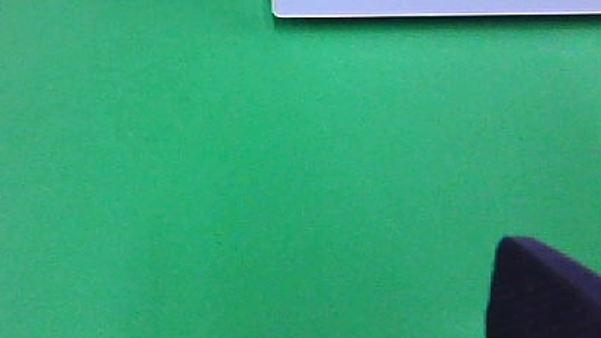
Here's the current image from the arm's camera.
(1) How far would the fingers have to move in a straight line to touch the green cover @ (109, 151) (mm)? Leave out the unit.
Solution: 359
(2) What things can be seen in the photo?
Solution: Green surface, pale grey panel, dark object
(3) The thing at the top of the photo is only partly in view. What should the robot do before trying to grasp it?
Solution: Move to see all of it
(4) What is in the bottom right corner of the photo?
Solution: A dark, blunt-tipped object, probably a gripper finger
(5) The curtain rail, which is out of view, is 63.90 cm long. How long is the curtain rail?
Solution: The curtain rail is 63.90 cm long.
